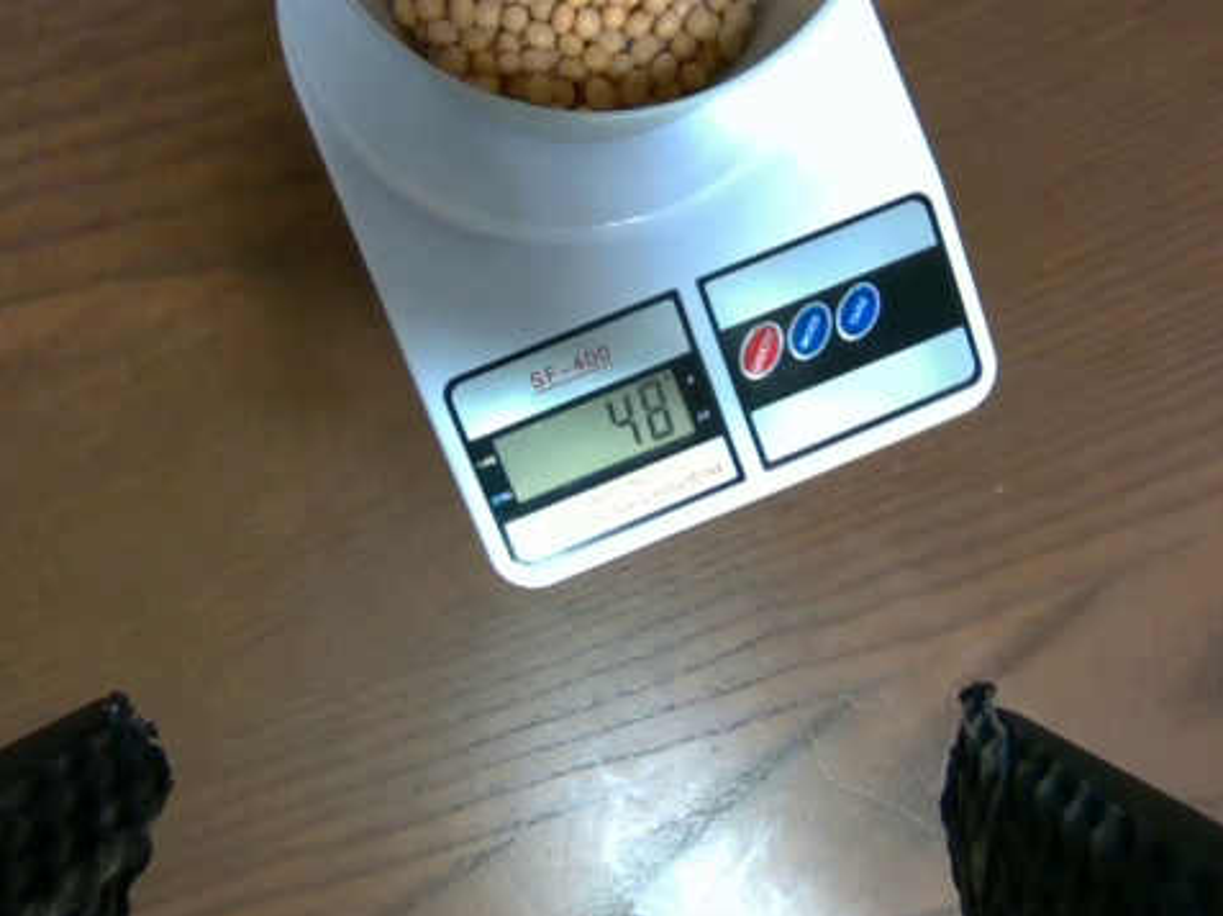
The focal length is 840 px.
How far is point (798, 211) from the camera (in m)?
0.22
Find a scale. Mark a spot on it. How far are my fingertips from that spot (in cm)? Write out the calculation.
Where the fingertips would meet: at (549, 758), depth: about 9.5 cm
Scale: at (680, 296), depth: about 22.2 cm
Ahead = object depth - fingertip depth = 22.2 - 9.5 = 12.7 cm
Right of the fingertips: about 3.4 cm
Down from the fingertips: about -7.8 cm
Distance = sqrt(ahead^2 + right^2 + down^2) = sqrt(12.7^2 + 3.4^2 + (-7.8)^2) = 15.3 cm
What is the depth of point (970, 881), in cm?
9.6
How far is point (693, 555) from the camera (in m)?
0.24
